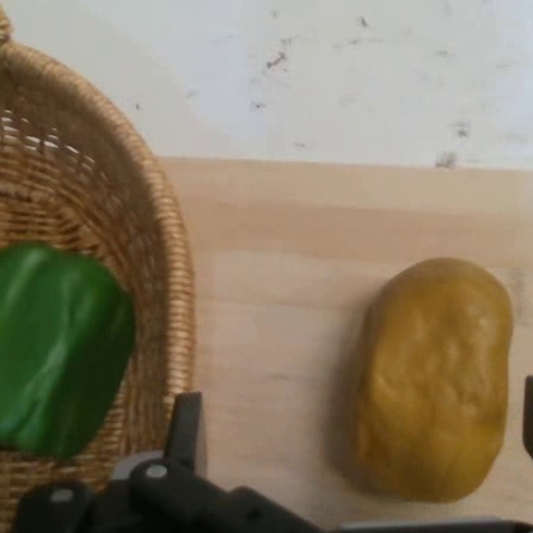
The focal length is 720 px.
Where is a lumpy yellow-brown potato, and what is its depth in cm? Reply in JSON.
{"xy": [433, 381], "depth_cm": 26.2}
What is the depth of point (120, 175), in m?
0.300
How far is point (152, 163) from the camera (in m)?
0.272
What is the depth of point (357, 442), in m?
0.275
